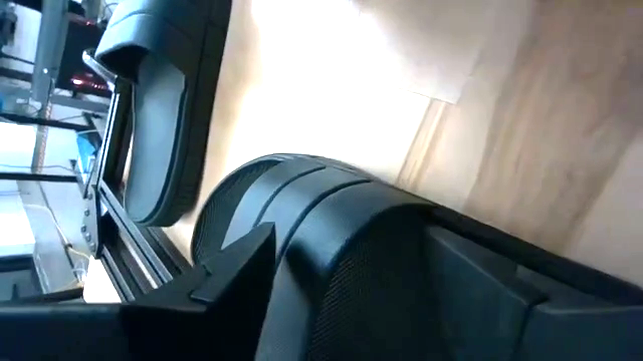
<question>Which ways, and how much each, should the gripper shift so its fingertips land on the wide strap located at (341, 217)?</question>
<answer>Left: 0.2 in, then up: 0.4 in, then back: 0.2 in.</answer>
